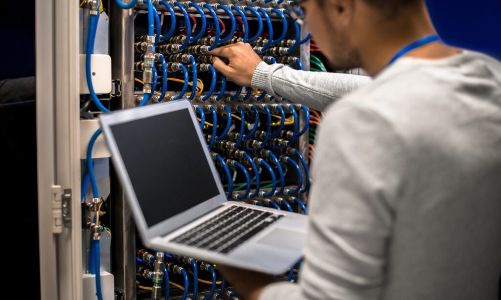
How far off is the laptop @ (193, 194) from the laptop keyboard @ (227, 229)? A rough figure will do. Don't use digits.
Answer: twelve centimetres
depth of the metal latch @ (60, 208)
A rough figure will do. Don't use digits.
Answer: one hundred fifty-eight centimetres
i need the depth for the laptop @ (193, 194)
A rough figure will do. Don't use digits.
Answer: one hundred forty-eight centimetres
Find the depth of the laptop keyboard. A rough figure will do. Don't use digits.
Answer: one hundred thirty-nine centimetres
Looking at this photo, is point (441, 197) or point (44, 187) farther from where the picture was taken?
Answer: point (44, 187)
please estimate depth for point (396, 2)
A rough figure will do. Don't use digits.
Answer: one hundred twelve centimetres
